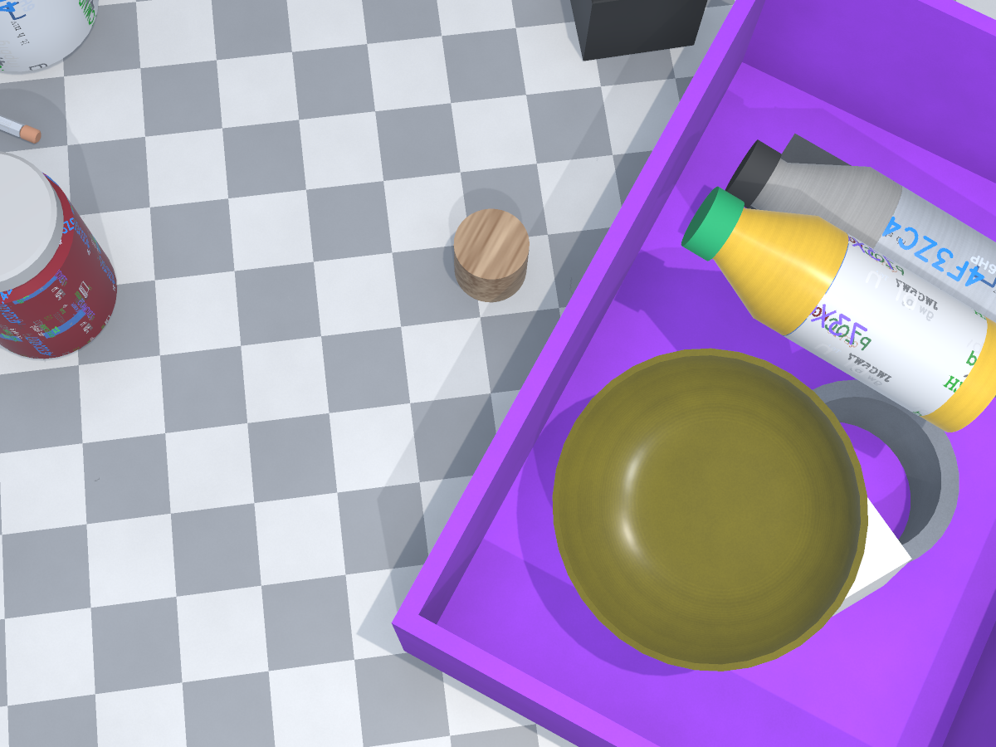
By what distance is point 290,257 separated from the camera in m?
0.74

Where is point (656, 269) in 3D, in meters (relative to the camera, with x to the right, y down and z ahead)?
(0.084, -0.055, 0.743)

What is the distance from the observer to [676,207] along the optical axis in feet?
2.47

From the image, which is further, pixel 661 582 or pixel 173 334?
pixel 173 334

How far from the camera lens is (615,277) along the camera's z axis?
680mm

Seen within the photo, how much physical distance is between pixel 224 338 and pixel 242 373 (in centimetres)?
2.2

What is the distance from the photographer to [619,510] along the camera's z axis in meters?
0.63

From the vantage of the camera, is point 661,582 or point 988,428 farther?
point 988,428

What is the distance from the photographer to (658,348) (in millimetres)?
730

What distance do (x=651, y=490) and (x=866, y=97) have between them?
26.7 centimetres

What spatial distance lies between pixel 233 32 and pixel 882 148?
366 millimetres

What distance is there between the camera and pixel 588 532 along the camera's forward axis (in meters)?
0.63

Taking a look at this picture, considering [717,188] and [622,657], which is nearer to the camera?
[717,188]

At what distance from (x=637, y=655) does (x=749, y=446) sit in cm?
13.5

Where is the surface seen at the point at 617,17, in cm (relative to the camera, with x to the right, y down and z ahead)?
(6.3, -18.9, 74.0)

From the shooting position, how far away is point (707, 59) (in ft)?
2.12

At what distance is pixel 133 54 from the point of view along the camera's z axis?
0.78 metres
